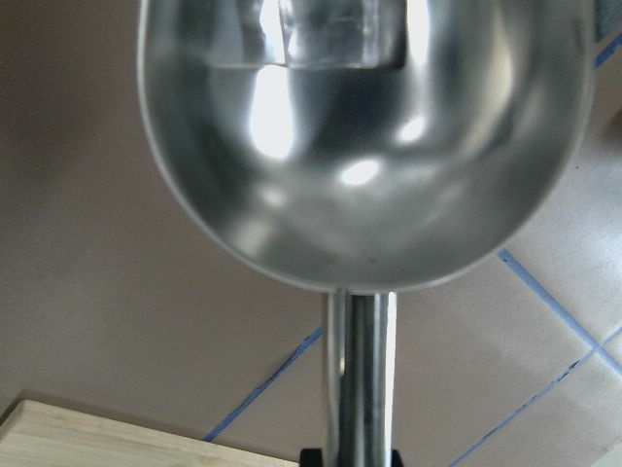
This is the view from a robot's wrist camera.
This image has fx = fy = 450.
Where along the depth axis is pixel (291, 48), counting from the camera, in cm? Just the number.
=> 13.3
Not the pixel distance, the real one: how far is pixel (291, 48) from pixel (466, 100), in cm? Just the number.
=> 5.4
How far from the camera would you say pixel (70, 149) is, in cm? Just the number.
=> 26.6
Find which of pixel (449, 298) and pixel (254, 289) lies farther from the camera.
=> pixel (449, 298)
